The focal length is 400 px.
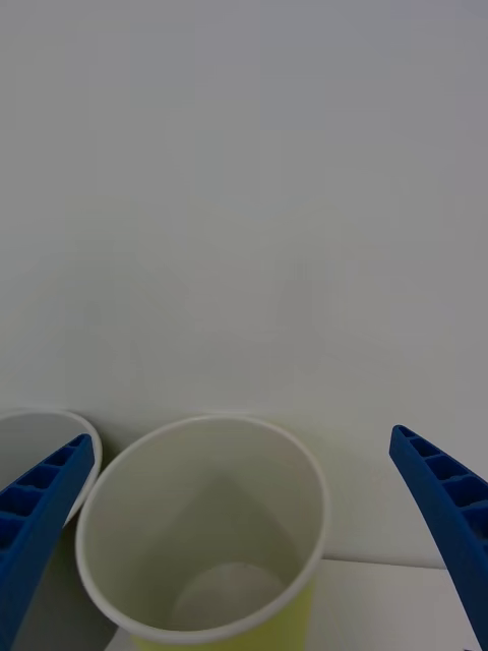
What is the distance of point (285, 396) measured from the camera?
397 mm

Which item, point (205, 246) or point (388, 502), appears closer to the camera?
point (205, 246)

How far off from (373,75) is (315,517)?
1.150 ft

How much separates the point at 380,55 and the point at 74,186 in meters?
0.253

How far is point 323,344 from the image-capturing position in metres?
0.363

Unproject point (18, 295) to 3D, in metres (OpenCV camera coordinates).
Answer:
(-0.221, -0.033, 0.397)

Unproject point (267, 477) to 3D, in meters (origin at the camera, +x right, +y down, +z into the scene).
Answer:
(0.030, 0.158, 0.423)

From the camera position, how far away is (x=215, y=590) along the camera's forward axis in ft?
1.584

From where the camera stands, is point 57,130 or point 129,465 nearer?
point 57,130

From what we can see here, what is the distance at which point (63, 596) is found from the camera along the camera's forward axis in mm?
355

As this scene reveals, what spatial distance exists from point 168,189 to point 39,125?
0.116 meters

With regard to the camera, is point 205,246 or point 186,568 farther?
point 186,568

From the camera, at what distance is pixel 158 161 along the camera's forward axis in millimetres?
318

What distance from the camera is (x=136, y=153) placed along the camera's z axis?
1.042 feet

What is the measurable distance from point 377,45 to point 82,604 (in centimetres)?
53.0

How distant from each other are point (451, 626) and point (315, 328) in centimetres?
37.3

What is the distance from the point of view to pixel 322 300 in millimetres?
345

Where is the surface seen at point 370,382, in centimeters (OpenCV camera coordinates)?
(12.2, 5.1, 37.4)

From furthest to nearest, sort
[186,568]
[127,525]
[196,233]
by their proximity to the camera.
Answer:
[186,568] > [127,525] > [196,233]

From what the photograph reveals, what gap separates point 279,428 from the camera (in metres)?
0.400

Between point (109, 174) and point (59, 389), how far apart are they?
24.8 cm

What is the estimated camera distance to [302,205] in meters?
0.313

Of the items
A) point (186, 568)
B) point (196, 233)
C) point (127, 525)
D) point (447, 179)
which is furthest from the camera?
point (186, 568)
